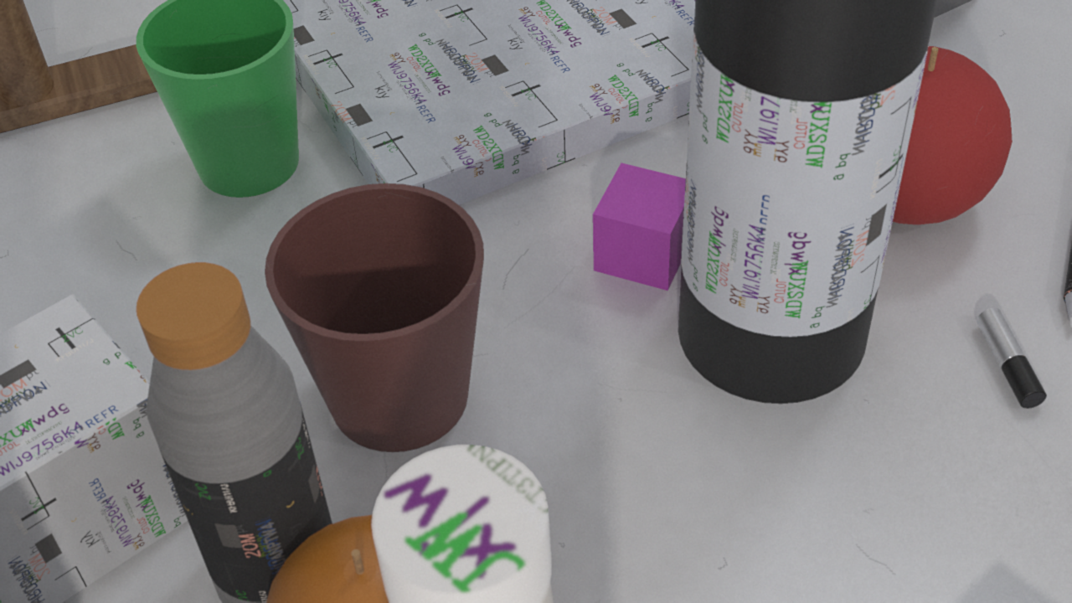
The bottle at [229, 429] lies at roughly 41 centimeters from the camera.
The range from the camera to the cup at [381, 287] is 55 centimeters.
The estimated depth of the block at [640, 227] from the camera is 56 centimeters.
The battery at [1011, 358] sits 54 centimeters from the camera.
